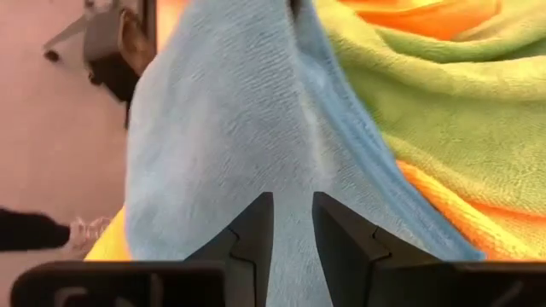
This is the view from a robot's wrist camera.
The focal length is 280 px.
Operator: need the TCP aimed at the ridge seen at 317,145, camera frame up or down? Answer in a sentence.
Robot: The gripper, to aim squarely at the ridge seen at 317,145, must move in the image up.
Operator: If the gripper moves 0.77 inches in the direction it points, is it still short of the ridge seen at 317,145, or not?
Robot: yes
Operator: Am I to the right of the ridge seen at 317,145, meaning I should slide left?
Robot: no
